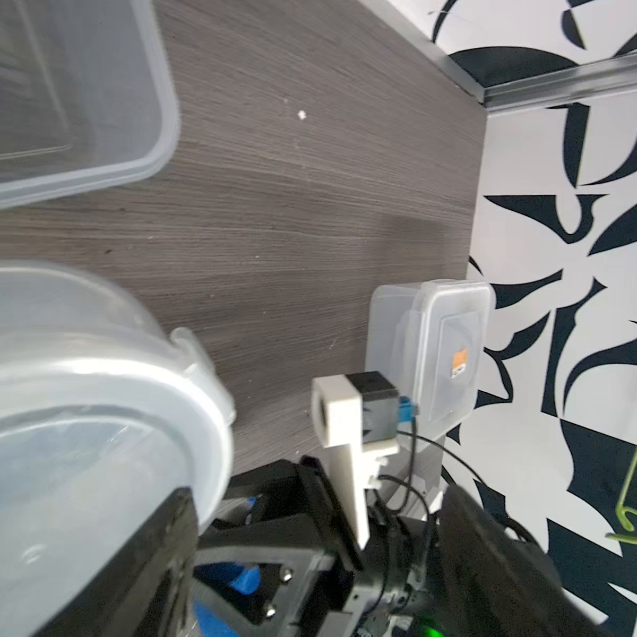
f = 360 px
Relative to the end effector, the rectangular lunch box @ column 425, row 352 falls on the right.
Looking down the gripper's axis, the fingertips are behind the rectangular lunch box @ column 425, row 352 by 0.25m.
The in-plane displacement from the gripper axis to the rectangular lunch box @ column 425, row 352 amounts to 0.12m right and 0.12m down.
